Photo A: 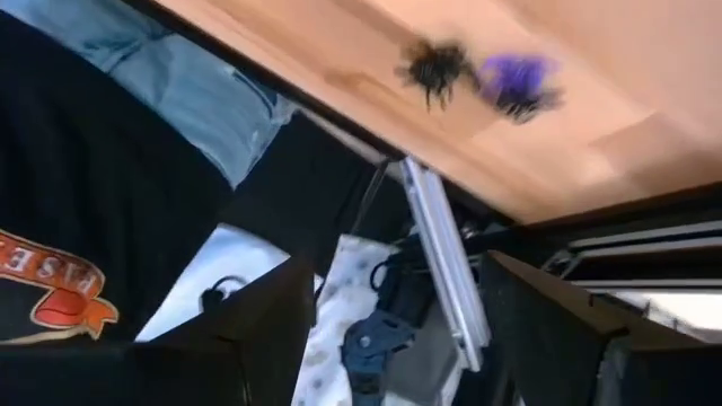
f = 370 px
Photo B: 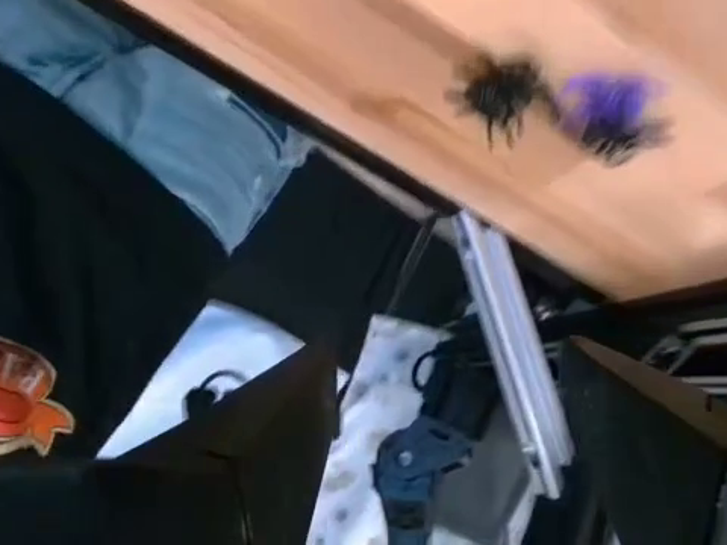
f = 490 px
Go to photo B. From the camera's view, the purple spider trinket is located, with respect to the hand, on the right.
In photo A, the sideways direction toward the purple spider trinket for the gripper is right.
